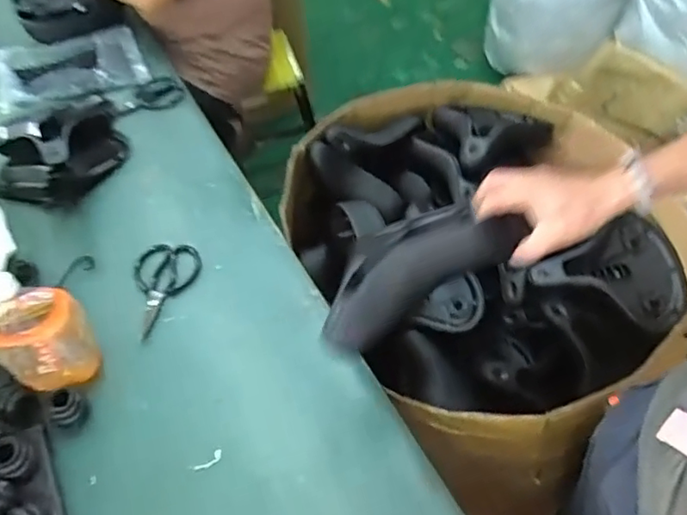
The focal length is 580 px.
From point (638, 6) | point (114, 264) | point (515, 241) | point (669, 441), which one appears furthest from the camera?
point (638, 6)

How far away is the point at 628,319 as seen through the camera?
977 millimetres

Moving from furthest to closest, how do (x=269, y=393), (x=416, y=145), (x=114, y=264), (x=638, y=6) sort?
1. (x=638, y=6)
2. (x=416, y=145)
3. (x=114, y=264)
4. (x=269, y=393)

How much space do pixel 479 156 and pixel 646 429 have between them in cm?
63.4

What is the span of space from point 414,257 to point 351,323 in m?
0.10

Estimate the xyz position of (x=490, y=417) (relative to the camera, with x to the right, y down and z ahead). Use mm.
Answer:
(200, 217, 791)

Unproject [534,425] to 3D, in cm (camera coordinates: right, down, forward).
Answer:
(26.0, 22.9, 79.4)

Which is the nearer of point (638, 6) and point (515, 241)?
point (515, 241)

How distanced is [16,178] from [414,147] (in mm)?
751

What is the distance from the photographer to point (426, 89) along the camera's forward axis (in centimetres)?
129.6

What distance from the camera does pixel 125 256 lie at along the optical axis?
3.084ft

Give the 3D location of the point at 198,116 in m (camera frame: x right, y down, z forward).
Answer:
(-0.302, -0.293, 1.209)

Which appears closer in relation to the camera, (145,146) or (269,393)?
(269,393)

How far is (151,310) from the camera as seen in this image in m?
0.88

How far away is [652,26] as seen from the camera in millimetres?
2003

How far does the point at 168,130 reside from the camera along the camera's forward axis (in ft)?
3.55

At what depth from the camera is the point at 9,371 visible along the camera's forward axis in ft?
2.48

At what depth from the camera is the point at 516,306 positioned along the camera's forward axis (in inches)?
42.64

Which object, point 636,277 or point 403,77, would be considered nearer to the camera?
point 636,277

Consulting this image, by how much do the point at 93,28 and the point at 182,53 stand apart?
8.53 inches

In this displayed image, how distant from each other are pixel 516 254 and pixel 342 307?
19.4 cm

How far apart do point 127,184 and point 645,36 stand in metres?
1.86

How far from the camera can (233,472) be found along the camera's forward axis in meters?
0.76
